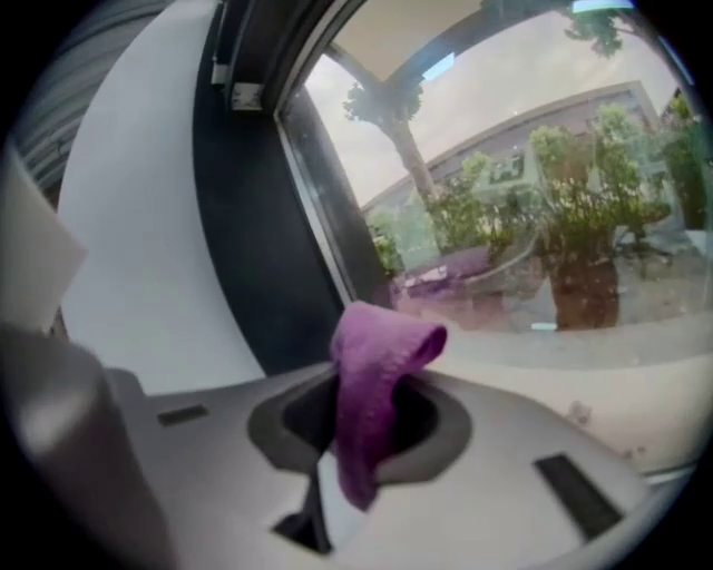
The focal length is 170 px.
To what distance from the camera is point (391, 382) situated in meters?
0.076

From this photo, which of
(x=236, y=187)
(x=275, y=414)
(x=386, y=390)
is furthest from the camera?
(x=236, y=187)

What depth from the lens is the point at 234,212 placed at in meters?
0.142

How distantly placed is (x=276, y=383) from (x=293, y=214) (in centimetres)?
16.7

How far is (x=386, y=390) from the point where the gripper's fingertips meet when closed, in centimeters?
3.7

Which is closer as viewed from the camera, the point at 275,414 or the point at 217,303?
the point at 275,414

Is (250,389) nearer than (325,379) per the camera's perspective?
Yes

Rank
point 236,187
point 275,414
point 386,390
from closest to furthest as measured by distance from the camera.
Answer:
point 275,414, point 386,390, point 236,187

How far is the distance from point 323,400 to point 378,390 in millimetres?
29

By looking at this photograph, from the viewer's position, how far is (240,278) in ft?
0.486

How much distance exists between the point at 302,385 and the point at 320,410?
0.068ft

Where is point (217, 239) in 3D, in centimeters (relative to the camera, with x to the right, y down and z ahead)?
(-14.2, -4.2, 13.6)

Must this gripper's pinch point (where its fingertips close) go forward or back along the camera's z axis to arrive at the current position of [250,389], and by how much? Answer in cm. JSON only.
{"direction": "back", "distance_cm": 4.8}

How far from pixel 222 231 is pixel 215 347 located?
12.6 cm

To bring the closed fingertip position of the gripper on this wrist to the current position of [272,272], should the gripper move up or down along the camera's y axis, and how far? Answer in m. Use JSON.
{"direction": "up", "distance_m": 0.063}

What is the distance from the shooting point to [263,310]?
6.21 inches

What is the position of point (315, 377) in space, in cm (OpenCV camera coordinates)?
(-2.3, 4.9, 7.8)

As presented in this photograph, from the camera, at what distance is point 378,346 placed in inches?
3.43

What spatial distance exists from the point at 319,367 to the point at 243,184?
193mm

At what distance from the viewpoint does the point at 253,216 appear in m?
0.150

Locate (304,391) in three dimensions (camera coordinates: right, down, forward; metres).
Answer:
(-0.025, 0.049, 0.066)

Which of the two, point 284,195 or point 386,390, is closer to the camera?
point 386,390

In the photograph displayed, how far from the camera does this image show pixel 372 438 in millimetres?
71

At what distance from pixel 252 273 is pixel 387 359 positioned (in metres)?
0.149

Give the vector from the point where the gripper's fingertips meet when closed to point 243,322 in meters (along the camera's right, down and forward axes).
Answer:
(-0.114, -0.011, 0.046)

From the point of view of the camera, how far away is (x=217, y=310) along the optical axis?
0.151 metres

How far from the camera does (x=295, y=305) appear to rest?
0.557ft
